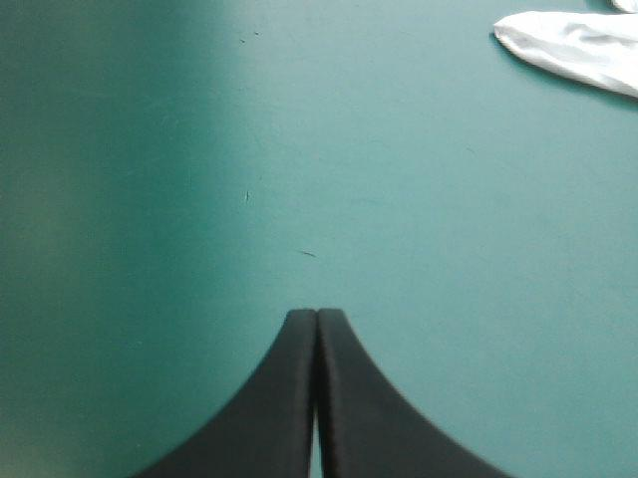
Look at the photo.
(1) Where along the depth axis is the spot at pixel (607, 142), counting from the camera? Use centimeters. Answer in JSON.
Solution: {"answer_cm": 33.5}
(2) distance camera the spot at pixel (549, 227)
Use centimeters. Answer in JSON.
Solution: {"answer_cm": 29.3}
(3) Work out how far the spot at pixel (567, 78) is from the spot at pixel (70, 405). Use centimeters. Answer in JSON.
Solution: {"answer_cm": 37.7}
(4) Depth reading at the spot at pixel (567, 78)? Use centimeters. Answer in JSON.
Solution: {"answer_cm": 36.7}
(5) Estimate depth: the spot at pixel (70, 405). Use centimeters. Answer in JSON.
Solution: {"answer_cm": 21.8}
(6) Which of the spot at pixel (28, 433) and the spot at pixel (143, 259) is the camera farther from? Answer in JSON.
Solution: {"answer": "spot at pixel (143, 259)"}
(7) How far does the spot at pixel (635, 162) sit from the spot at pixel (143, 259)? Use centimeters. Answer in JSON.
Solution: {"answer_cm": 31.4}
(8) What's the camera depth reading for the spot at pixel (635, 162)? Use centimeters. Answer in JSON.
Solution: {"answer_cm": 32.8}
